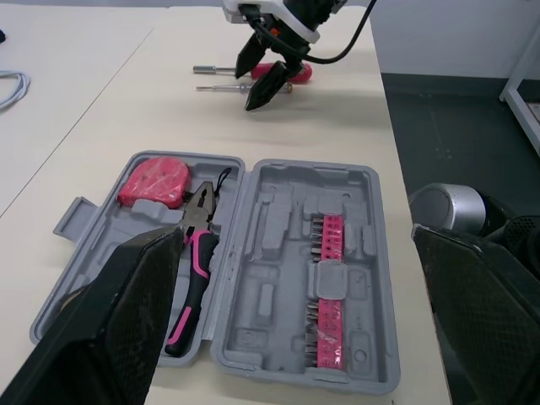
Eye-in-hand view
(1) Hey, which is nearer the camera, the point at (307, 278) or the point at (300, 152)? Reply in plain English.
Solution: Checking the point at (307, 278) against the point at (300, 152), the one with less depth is the point at (307, 278).
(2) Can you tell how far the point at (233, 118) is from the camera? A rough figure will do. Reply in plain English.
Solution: The camera's distance to the point at (233, 118) comes out to 404 mm.
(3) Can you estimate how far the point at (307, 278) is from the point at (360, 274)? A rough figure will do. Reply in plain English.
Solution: Measured in 3D, the distance from the point at (360, 274) to the point at (307, 278) is 42 mm.
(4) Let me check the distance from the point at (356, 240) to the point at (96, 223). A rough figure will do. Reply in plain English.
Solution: Straight-line distance, the point at (356, 240) to the point at (96, 223): 220 mm.
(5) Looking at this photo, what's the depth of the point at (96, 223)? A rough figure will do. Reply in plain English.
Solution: The point at (96, 223) appears at a camera distance of 283 mm.
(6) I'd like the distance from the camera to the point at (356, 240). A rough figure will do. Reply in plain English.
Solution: The range from the camera to the point at (356, 240) is 274 mm.
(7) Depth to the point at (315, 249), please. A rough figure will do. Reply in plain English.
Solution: The camera's distance to the point at (315, 249) comes out to 266 mm.
